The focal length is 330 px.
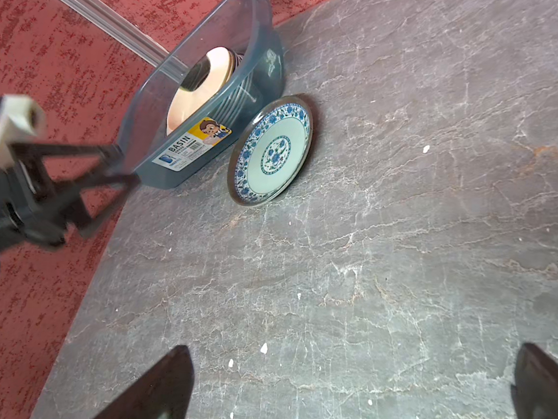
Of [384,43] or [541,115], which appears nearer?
[541,115]

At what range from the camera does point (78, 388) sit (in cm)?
59.5

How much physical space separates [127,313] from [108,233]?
275 mm

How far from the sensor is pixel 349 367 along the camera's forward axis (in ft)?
0.90

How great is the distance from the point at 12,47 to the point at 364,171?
716 millimetres

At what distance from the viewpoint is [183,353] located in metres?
0.10

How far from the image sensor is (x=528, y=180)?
0.21 meters

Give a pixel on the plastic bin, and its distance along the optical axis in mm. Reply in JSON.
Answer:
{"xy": [259, 9], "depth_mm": 457}

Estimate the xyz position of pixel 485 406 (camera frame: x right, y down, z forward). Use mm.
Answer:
(130, 117, 195)

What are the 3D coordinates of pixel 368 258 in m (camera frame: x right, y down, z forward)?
(0.083, 0.041, 0.293)

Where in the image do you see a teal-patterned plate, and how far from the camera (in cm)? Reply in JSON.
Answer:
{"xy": [273, 150], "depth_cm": 44.9}

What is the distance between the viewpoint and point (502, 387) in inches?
7.53

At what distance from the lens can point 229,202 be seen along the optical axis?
1.597ft

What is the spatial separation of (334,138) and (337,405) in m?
0.25

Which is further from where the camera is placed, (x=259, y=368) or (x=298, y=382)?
(x=259, y=368)

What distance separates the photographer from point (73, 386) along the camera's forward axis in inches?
24.02

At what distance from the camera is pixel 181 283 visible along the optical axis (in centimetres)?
49.7

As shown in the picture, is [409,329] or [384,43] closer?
[409,329]

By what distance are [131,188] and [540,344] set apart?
1.378 ft
